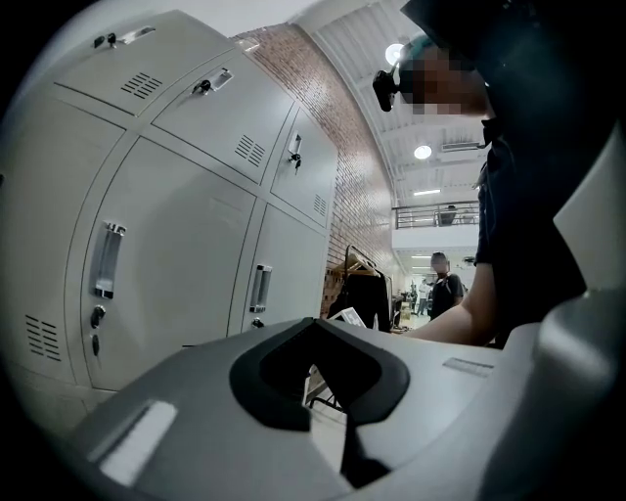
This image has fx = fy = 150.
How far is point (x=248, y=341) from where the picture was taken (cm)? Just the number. 7.0
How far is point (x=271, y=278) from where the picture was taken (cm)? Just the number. 33.6
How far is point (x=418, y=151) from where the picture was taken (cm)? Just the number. 331.5
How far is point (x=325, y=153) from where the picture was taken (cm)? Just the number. 57.7
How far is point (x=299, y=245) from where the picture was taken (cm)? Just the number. 42.2
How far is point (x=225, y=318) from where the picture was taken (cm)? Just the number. 24.1
